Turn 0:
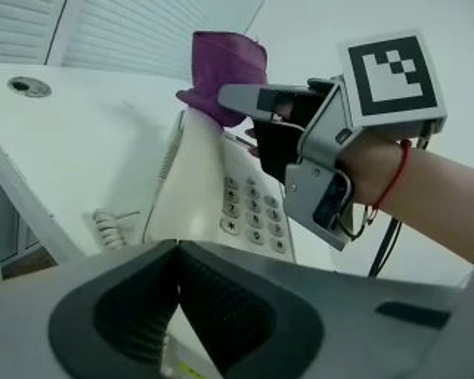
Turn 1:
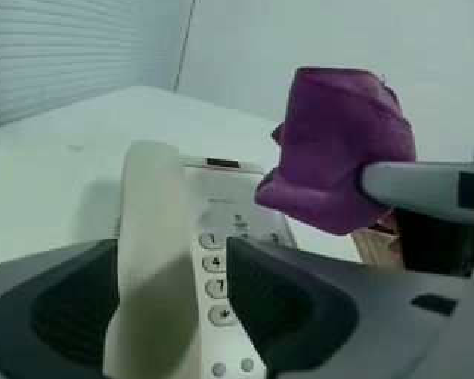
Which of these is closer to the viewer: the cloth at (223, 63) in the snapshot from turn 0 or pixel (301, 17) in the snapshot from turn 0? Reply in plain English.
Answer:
The cloth at (223, 63) in the snapshot from turn 0 is nearer the lens.
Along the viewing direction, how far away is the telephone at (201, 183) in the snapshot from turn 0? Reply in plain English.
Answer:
Depth: 18.2 centimeters.
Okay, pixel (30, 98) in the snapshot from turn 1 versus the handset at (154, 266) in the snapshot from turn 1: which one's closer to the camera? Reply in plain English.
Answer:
The handset at (154, 266) in the snapshot from turn 1 is in front.
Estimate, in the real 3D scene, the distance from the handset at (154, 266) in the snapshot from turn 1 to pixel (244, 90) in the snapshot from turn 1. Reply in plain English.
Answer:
About 120.4 centimeters.
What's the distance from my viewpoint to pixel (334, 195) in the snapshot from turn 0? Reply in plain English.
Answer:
17.7 centimeters.
